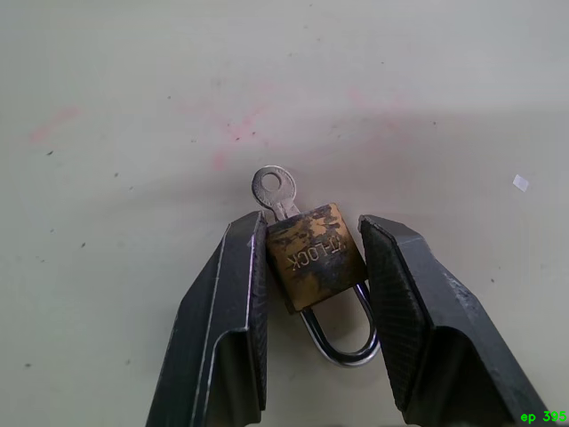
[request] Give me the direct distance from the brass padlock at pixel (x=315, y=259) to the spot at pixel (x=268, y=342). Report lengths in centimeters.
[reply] Around 2.8 cm.
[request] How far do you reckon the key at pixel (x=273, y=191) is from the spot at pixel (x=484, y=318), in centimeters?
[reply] Around 7.0 cm.
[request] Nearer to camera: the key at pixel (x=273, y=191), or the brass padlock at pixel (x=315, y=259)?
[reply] The brass padlock.
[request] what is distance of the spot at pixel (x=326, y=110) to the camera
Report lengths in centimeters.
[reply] Around 12.5 cm.
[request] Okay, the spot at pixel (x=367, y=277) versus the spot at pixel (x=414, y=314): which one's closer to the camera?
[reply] The spot at pixel (x=414, y=314).
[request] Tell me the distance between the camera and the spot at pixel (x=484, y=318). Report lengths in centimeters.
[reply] Around 6.0 cm.
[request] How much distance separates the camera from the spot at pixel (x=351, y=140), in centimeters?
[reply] Around 12.3 cm.
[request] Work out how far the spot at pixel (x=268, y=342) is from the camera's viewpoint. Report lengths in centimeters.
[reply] Around 9.8 cm.
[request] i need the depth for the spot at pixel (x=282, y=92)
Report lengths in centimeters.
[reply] Around 12.6 cm.
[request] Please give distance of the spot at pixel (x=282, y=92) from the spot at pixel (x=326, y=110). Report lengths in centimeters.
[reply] Around 1.7 cm.
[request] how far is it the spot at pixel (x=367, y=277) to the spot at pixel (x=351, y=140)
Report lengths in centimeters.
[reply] Around 5.2 cm.
